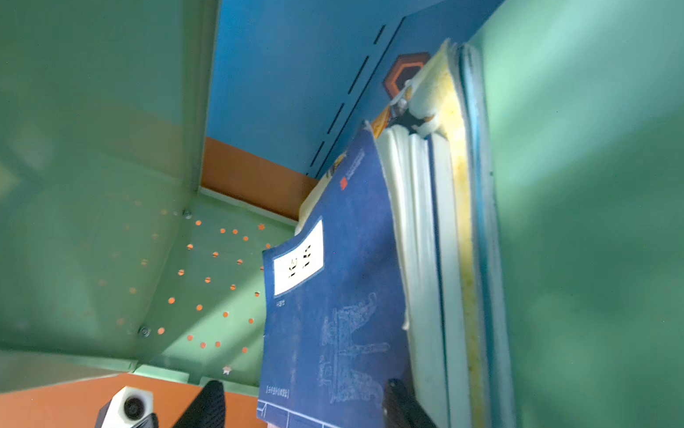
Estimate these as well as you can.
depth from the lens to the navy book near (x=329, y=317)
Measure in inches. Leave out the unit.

6.2

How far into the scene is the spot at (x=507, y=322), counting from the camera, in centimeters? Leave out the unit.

10.9

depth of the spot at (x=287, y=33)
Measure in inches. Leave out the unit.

9.9

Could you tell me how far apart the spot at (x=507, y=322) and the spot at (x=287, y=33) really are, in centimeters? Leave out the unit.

25.1

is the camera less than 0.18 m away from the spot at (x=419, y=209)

Yes

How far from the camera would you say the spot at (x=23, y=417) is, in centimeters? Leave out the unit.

49.8

